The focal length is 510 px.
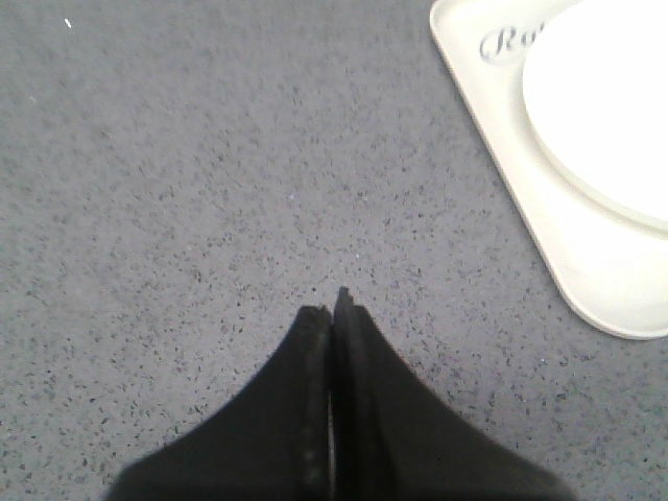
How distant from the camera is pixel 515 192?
28.5 cm

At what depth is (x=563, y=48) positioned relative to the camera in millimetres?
338

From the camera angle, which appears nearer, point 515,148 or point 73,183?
point 515,148

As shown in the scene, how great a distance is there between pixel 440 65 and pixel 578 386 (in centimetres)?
22.8

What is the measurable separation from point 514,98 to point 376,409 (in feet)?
0.991

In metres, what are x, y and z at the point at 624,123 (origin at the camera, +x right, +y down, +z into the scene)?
(0.174, -0.062, 0.310)

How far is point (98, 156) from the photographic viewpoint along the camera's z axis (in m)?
0.344

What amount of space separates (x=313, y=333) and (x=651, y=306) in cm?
21.5

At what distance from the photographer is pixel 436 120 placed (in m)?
0.334

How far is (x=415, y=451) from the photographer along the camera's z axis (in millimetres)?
64

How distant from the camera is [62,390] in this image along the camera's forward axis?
0.257 meters

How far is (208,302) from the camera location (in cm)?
27.7

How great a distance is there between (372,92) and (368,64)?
2.9 cm

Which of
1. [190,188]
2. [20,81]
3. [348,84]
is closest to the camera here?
[190,188]

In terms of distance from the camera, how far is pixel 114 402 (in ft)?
0.825

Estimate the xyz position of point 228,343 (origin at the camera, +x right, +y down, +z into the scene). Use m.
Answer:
(-0.055, 0.060, 0.263)

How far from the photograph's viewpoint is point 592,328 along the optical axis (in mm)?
250

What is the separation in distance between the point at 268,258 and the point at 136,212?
3.63 inches

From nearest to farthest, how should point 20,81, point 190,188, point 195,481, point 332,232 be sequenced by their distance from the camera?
point 195,481 → point 332,232 → point 190,188 → point 20,81

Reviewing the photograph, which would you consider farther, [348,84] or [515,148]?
[348,84]

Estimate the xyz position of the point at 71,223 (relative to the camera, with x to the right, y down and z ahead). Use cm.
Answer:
(-16.0, -0.2, 31.4)

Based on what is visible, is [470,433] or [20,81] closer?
[470,433]

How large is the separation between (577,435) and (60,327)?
0.261m
